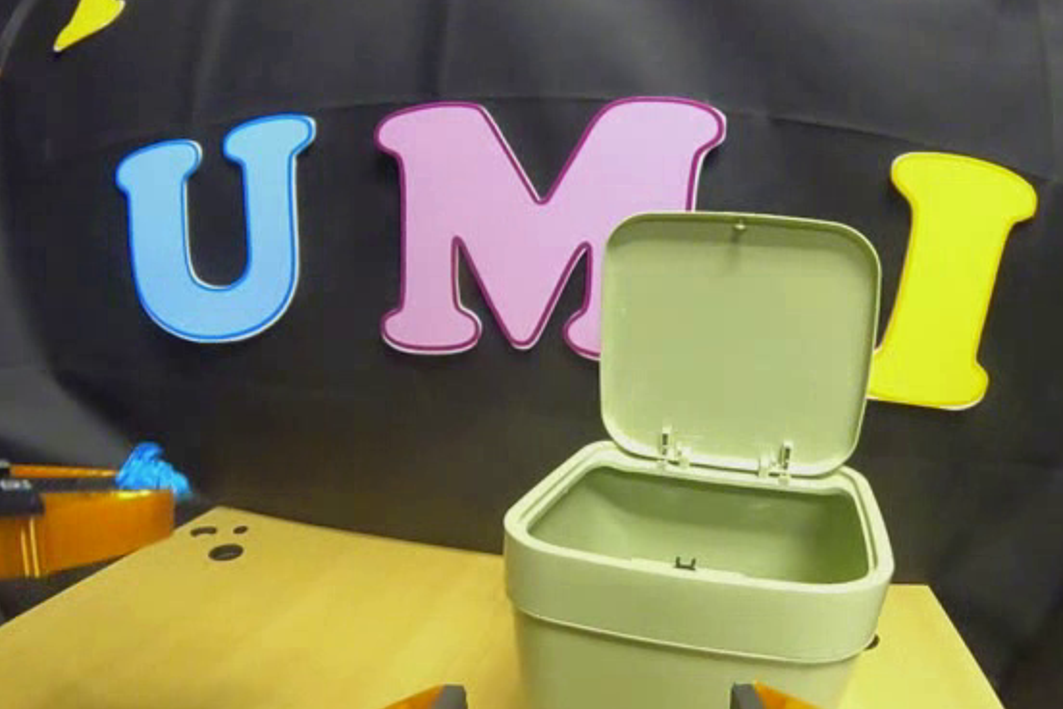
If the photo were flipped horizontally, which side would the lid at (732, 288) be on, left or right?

Left

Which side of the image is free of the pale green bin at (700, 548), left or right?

Left

